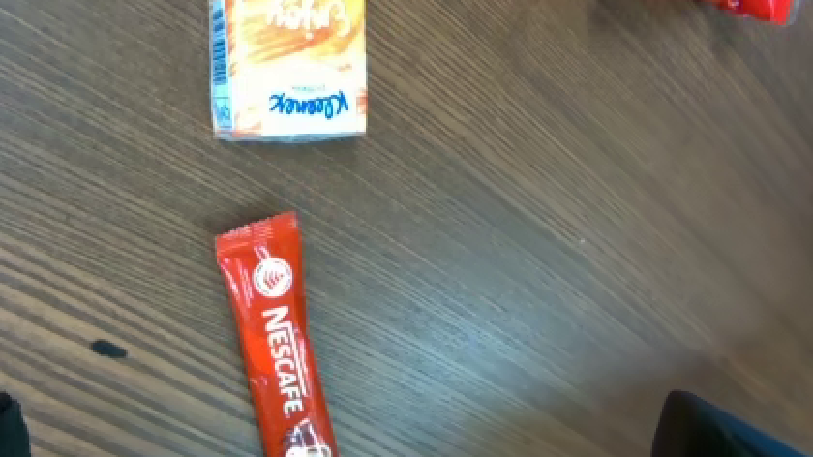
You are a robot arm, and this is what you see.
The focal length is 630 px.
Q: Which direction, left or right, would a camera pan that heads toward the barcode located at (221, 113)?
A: Left
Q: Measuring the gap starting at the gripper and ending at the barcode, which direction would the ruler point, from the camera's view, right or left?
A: Left
